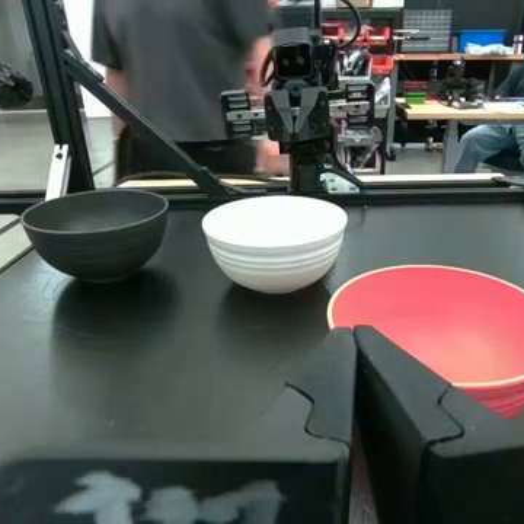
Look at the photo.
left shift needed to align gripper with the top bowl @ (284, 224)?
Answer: yes
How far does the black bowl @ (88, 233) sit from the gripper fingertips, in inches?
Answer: 15.6 inches
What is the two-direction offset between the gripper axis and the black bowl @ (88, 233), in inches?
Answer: left: 8.5 inches, then down: 2.9 inches
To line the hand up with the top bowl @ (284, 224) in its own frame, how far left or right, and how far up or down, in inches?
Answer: left: 1.4 inches, then down: 3.6 inches
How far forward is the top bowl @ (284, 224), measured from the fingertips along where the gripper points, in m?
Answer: 0.424 meters
